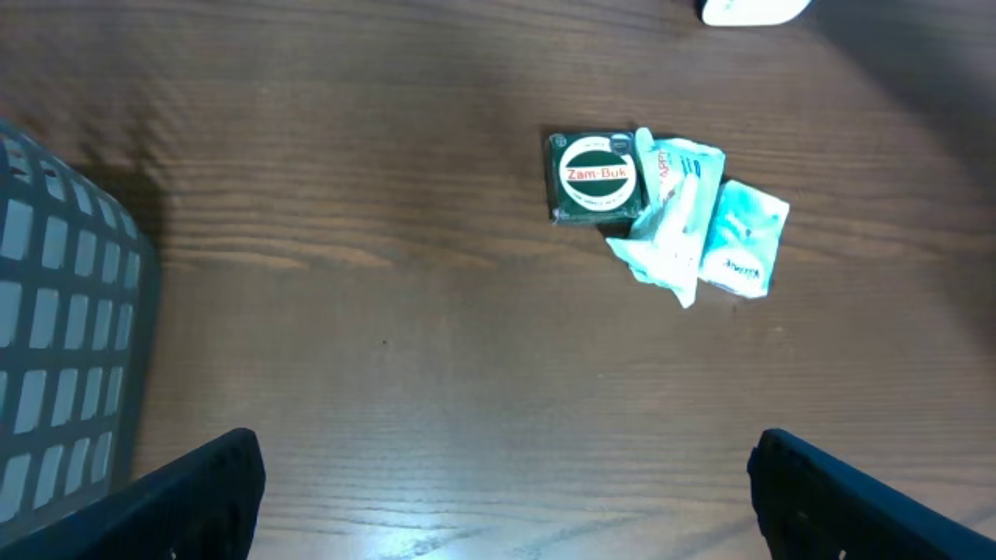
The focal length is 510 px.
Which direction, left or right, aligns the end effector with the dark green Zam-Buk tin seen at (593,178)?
right
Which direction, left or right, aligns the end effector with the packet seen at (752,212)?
right
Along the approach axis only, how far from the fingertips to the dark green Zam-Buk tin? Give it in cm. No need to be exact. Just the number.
29
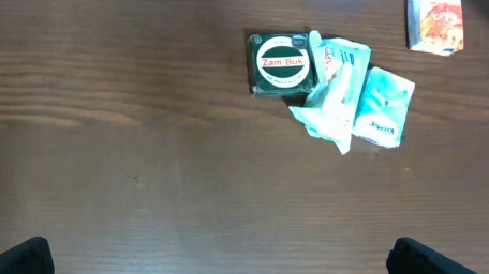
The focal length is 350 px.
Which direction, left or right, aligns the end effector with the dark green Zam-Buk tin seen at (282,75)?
right
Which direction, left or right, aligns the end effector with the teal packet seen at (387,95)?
right
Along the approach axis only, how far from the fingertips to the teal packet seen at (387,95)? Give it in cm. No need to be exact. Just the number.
27
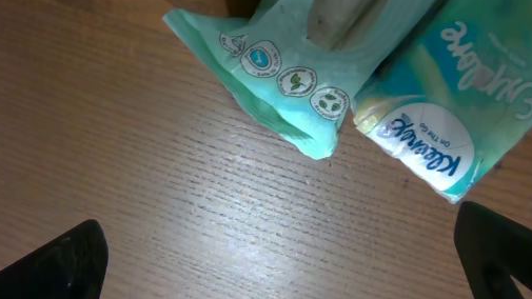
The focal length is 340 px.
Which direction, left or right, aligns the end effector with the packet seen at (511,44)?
right
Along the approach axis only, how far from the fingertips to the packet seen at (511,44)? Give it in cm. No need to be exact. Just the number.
4
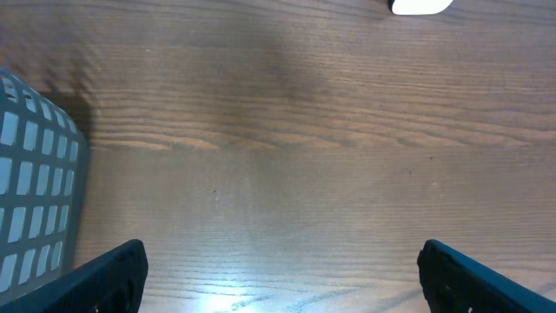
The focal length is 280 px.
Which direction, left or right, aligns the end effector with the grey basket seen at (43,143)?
left
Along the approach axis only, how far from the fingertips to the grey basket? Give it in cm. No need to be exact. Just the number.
16
